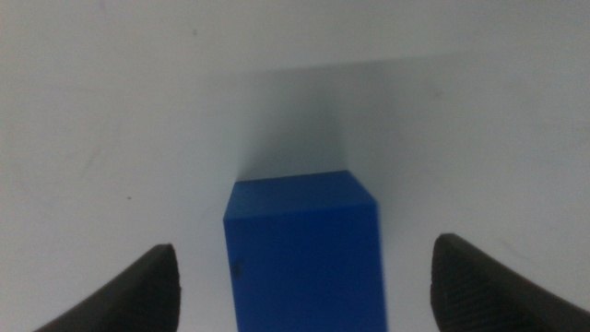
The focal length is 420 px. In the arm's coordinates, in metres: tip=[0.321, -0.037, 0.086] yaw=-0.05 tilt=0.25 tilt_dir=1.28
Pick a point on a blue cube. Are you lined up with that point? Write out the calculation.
Blue cube: at (304, 249)
Spot straight below the gripper: (309, 254)
Gap right in the image ≈ -0.001 m
Gap up in the image ≈ 0.002 m
Image right, in the arm's axes = (cos(yaw), sin(yaw)) = (cos(-0.05), sin(-0.05)) = (0.999, -0.050)
Image up, in the arm's axes = (-sin(yaw), cos(yaw)) = (0.050, 0.999)
Move = gap right × image right + gap up × image up = -0.001 × (0.999, -0.050) + 0.002 × (0.050, 0.999) = (-0.001, 0.002) m
New position = tip + move = (0.321, -0.037) + (-0.001, 0.002) = (0.320, -0.035) m
Length of the move = √((-0.001)² + 0.002²) = 0.002 m
Lined up (within 0.02 m)? 0.002 < 0.02, so yes
